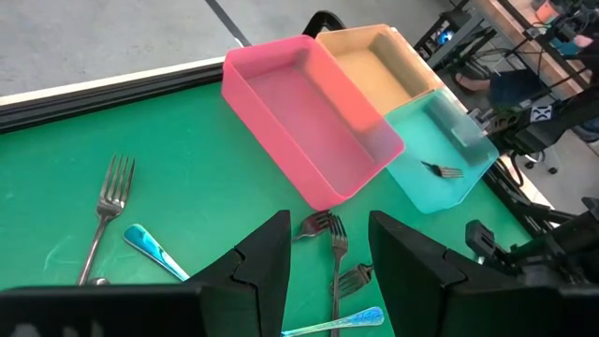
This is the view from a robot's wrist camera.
Am I closer to the thin dark fork located at <115, 193> or to the pink rectangular bin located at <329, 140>?
the thin dark fork
